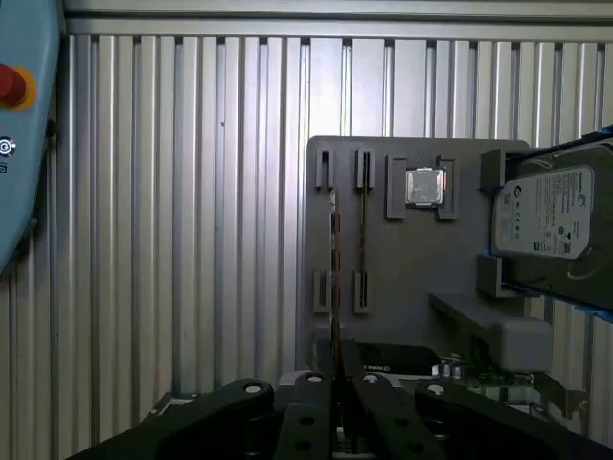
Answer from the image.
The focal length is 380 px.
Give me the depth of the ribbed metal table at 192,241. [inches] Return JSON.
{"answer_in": 14.0}
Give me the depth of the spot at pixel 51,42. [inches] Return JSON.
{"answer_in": 12.4}
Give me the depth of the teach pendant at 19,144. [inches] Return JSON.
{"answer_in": 12.4}
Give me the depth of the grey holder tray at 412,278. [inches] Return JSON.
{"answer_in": 13.7}
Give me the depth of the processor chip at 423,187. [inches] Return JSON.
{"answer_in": 13.3}
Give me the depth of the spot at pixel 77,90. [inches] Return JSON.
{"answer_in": 13.9}
